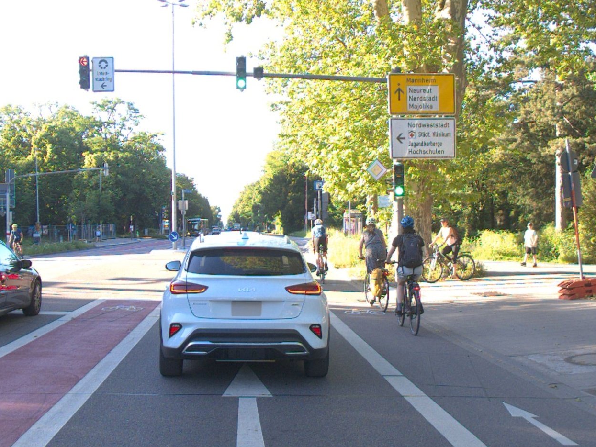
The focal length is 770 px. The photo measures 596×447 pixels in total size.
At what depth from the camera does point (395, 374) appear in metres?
8.52

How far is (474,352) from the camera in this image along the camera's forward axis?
10.1m

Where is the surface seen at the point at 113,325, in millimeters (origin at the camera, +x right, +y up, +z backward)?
(-2997, -1575, -12407)

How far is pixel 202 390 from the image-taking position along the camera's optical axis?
7.41 m

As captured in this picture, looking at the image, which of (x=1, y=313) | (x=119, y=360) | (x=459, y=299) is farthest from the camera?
(x=459, y=299)

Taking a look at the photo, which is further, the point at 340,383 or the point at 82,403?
the point at 340,383

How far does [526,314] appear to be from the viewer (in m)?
13.6

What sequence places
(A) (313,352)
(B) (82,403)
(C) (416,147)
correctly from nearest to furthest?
(B) (82,403) → (A) (313,352) → (C) (416,147)

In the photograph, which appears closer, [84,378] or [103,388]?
[103,388]

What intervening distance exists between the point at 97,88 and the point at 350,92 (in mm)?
7358

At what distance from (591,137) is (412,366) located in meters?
69.8

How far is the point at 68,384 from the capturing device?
7738 millimetres

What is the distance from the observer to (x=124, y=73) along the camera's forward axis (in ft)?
67.6

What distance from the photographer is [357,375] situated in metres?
8.50

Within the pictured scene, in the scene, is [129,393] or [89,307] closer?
[129,393]

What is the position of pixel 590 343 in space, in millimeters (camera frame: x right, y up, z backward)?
(3833, -1498, -10274)

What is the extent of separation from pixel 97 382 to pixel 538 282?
14377 millimetres

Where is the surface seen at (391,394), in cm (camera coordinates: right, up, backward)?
(90, -158, -753)

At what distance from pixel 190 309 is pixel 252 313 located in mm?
614

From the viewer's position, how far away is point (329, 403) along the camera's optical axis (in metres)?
7.38

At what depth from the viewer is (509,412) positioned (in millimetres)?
6818

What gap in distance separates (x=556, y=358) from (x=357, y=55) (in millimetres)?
13889

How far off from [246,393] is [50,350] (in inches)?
142
